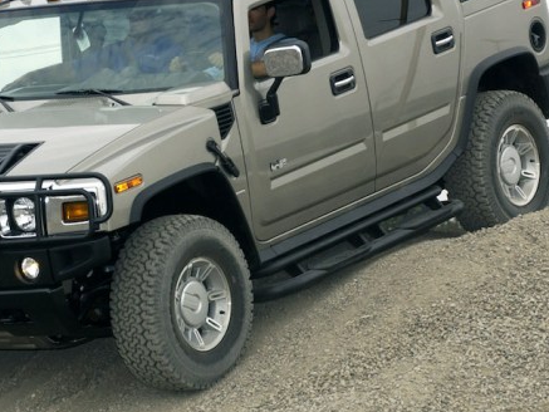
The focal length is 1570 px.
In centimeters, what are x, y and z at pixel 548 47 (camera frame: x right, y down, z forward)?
(215, -125, 1248)

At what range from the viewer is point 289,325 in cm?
1007

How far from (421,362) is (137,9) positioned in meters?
2.86

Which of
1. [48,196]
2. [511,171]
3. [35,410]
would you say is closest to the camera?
[48,196]

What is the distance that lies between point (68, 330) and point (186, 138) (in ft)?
4.29

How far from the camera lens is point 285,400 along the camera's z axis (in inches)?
357

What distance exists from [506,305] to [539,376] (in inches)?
34.4

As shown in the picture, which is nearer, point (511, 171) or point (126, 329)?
point (126, 329)

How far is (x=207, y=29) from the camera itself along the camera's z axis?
969cm

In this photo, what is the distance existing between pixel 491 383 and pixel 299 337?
1433 millimetres

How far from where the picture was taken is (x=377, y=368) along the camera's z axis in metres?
9.28

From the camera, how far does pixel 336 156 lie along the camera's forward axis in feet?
33.9

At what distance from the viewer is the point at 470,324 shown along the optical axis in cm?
961

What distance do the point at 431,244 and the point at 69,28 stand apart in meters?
2.94

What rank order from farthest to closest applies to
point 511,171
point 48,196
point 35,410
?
point 511,171
point 35,410
point 48,196

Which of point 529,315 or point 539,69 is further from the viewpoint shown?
point 539,69

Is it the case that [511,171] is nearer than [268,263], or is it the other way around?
[268,263]

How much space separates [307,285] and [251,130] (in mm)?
1170

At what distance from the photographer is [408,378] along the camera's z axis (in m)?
8.98

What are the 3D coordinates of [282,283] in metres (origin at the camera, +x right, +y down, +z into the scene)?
(0.05, 0.50, 10.14)

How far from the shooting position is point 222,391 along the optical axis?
30.1 feet

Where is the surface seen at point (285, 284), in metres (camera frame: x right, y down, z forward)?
(0.07, 0.50, 10.08)

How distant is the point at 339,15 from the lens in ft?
34.2
